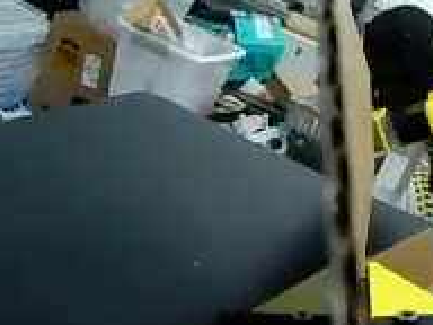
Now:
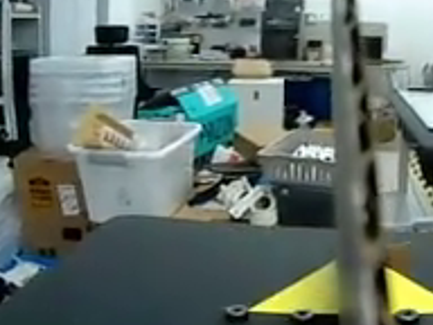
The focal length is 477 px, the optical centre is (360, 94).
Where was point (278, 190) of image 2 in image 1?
[293, 139]
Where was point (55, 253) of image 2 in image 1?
[56, 115]
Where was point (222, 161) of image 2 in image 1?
[250, 92]
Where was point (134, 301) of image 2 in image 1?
[140, 165]
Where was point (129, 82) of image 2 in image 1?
out of view
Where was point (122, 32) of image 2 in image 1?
out of view
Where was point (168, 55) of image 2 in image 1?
out of view
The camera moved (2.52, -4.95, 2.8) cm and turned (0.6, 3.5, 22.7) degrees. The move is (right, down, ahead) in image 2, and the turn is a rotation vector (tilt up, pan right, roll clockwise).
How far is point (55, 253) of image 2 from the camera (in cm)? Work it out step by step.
Match in image 1: (56, 115)
Lens distortion: too large to triangulate
Estimated depth ~ 159.5 cm
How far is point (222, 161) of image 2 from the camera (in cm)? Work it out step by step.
Match in image 1: (250, 92)
Lens distortion: too large to triangulate
Estimated depth ~ 156.9 cm
